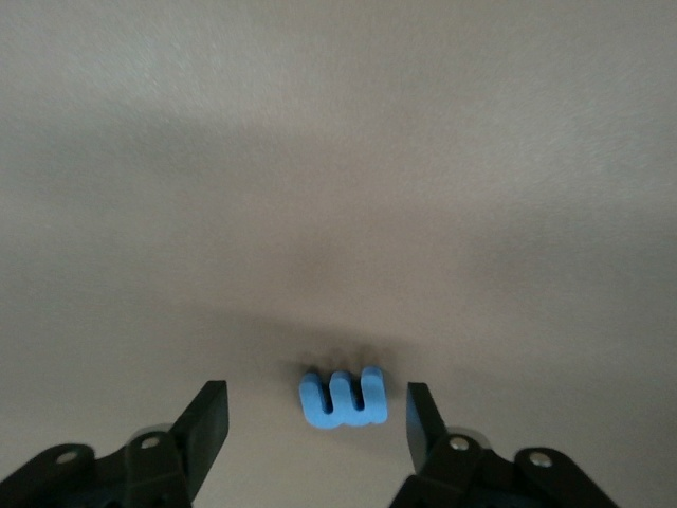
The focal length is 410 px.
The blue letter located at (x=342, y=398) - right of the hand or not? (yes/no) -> Yes
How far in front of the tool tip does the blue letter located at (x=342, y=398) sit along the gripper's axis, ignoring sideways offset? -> 0.6 cm.
